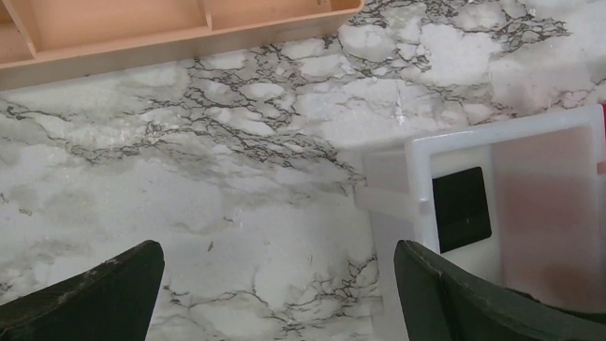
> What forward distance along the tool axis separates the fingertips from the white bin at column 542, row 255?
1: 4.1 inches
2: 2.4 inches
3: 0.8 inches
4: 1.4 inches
2
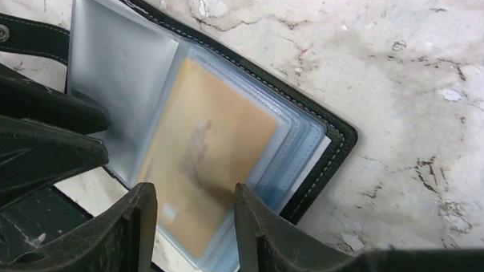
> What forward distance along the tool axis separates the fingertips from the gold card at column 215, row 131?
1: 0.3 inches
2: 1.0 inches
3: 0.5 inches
2
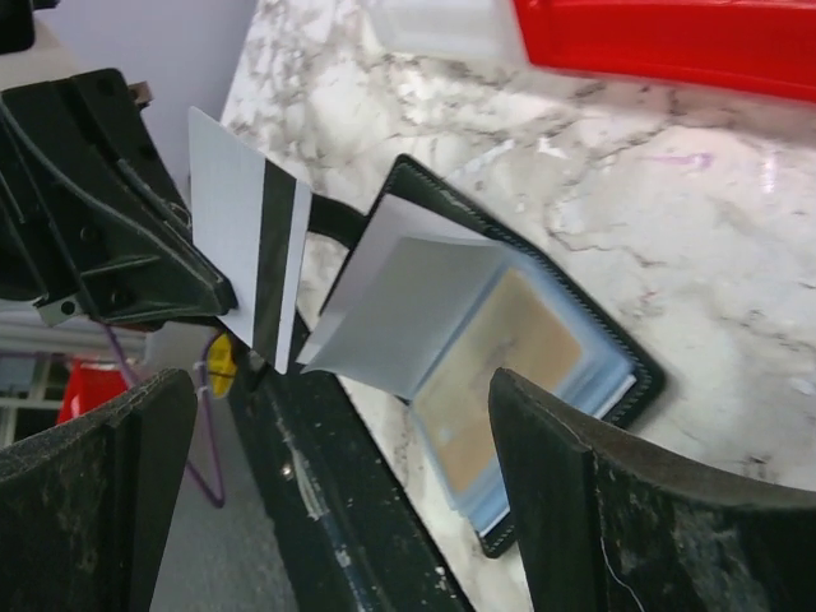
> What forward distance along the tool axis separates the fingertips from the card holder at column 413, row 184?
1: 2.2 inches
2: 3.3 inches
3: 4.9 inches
3
